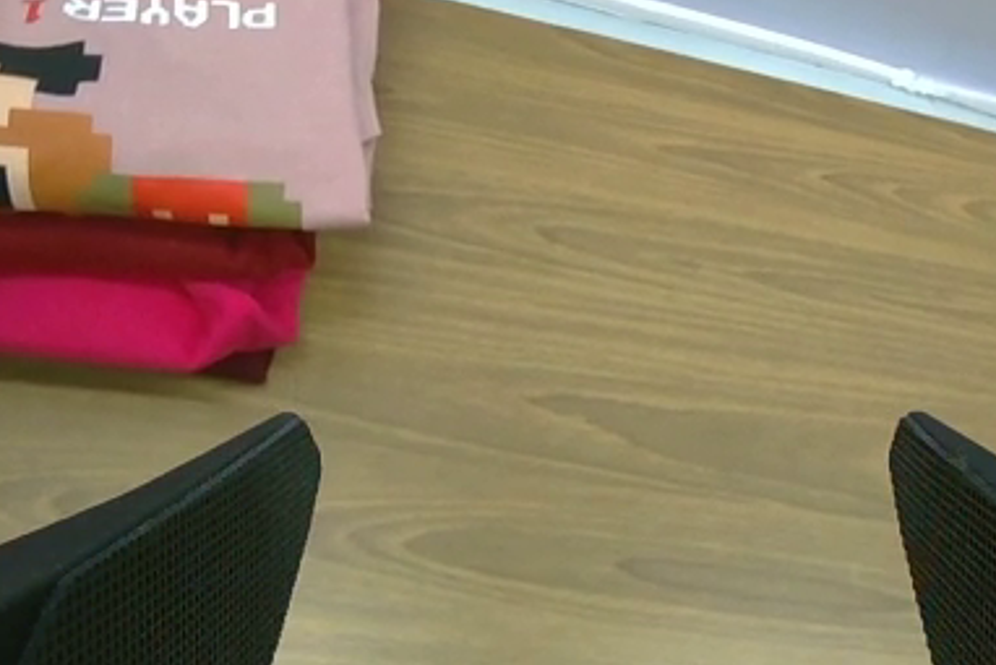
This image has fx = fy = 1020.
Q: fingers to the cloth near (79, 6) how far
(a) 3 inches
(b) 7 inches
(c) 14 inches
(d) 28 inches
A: c
